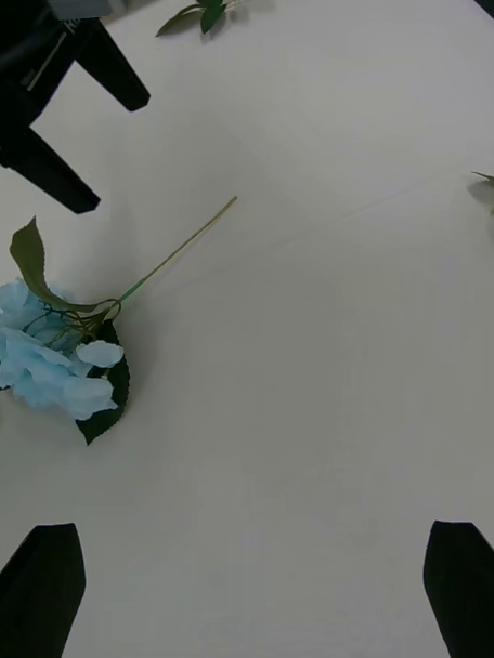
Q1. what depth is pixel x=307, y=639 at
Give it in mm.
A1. 296 millimetres

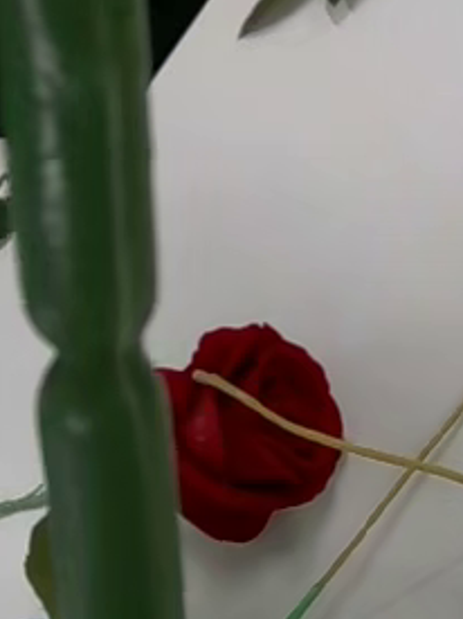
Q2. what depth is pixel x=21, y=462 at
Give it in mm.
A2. 530 millimetres

